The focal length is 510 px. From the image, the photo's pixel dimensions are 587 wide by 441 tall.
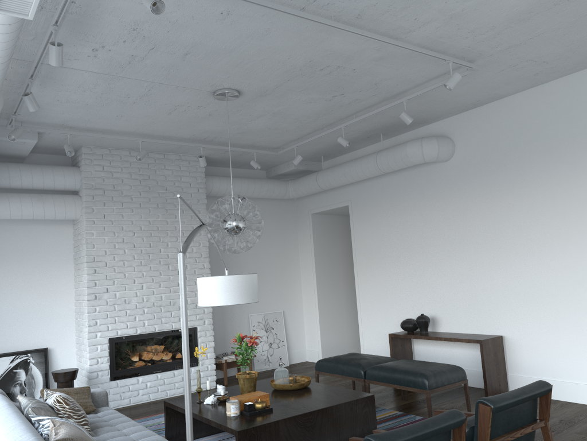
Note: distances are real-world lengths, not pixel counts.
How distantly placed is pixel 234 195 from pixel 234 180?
293 cm

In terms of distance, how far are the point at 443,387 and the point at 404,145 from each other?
2.92m

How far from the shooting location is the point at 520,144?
5.49m

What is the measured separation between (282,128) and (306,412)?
138 inches

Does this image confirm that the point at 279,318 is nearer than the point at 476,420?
No

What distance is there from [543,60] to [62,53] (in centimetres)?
404

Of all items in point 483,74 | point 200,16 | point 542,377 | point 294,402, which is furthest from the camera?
point 542,377

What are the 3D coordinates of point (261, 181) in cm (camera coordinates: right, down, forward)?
(-50, -61, 794)

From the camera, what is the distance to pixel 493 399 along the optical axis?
9.05ft

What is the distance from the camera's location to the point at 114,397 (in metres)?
6.13

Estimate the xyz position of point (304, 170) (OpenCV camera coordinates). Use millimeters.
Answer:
(179, -793, 8131)

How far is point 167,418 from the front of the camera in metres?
4.54

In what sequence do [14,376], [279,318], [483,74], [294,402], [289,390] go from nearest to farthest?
[294,402] < [289,390] < [483,74] < [14,376] < [279,318]

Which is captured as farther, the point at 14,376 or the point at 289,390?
the point at 14,376

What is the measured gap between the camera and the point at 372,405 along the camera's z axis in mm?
4217

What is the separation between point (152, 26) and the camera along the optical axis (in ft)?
11.6

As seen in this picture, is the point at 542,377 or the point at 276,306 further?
the point at 276,306

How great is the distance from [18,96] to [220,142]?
2522 mm

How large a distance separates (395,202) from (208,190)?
2.67 metres

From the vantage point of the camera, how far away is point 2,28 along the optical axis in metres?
2.50

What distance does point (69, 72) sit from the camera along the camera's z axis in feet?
13.8

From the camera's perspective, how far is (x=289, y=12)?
10.9ft

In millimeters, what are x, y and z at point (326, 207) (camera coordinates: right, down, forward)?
(530, -207, 8168)
